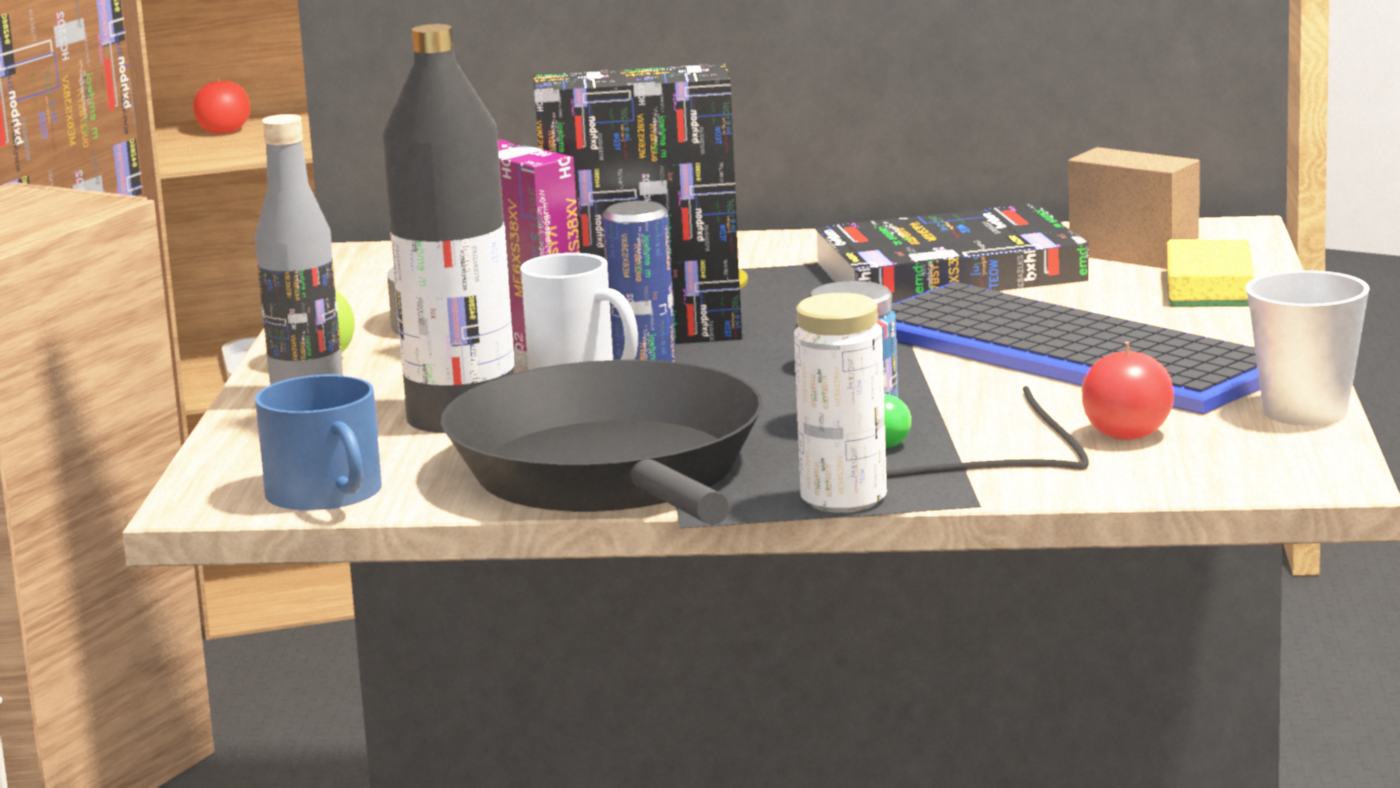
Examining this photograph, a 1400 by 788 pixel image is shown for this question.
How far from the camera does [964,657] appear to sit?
303.2 centimetres

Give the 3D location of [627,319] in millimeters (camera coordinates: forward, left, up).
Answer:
(2364, 57, 59)

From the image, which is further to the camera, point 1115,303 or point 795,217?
point 795,217

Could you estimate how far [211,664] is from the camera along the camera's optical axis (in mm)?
3733

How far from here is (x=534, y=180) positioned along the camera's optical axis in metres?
2.417

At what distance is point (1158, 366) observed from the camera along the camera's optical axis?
7.342 ft

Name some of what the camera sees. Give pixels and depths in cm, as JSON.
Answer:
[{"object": "mug", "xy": [318, 442], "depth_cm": 217.8}, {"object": "box", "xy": [1133, 204], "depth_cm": 267.4}]

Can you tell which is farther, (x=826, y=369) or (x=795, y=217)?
(x=795, y=217)

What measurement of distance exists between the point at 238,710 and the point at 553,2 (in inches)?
44.77

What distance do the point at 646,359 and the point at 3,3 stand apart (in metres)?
2.894

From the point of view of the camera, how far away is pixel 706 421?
7.562 feet

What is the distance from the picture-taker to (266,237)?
2.383 meters

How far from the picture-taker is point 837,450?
2115 mm

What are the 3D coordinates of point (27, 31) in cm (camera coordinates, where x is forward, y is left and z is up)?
(510.3, 114.0, 61.5)

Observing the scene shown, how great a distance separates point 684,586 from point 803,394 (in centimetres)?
93.5

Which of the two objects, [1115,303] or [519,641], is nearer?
[1115,303]

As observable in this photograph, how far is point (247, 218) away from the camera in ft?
12.946

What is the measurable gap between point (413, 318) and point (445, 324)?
0.028 m
